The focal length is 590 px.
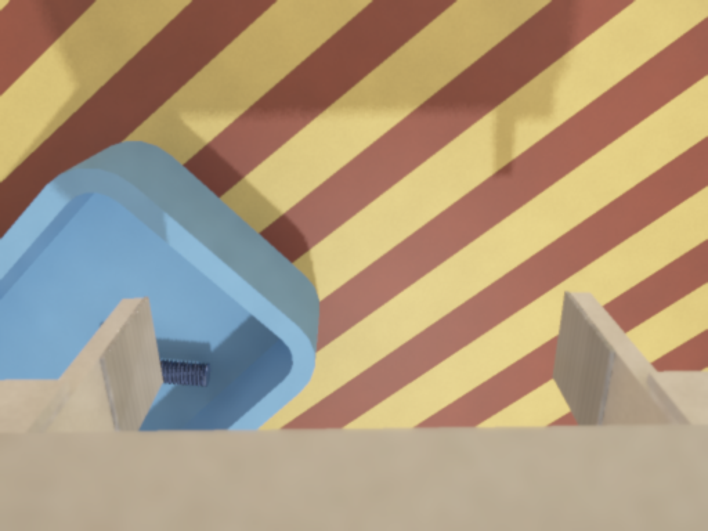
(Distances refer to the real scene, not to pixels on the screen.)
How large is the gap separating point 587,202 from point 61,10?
16.0cm

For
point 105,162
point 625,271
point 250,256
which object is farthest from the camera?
point 625,271

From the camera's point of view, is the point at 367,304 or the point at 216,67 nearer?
the point at 216,67

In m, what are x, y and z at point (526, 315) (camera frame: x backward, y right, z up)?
(-0.196, 0.057, -0.017)

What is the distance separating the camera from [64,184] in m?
0.142

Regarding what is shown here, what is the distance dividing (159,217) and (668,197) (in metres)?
0.149

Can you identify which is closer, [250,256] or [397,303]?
[250,256]

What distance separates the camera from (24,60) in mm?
163

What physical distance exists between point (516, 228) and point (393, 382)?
6.8 centimetres

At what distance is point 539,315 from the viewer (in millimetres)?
196

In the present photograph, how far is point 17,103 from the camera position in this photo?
0.548ft

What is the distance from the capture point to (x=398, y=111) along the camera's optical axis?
170 millimetres

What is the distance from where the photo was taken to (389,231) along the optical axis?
0.184 meters

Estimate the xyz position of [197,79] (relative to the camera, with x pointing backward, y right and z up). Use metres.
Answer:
(-0.165, -0.044, 0.052)

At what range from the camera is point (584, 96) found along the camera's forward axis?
16.9 centimetres

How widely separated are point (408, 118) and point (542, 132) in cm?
4.0

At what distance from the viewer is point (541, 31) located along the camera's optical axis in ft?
0.531

